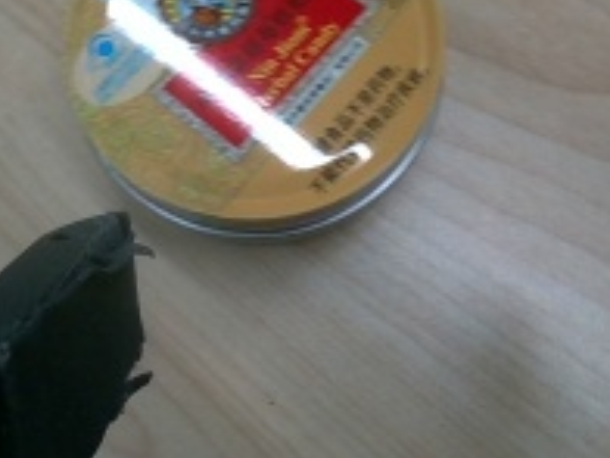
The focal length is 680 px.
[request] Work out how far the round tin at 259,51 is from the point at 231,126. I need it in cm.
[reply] 1.5 centimeters
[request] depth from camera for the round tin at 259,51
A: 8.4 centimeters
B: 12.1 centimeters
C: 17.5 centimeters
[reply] B
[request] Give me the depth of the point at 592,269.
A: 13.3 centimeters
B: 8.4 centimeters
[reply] A
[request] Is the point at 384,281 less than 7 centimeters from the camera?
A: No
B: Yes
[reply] A
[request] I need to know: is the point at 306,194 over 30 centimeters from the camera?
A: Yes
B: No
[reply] B
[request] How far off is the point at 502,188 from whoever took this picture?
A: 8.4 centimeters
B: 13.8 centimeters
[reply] B
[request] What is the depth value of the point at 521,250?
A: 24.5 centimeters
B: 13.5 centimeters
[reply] B
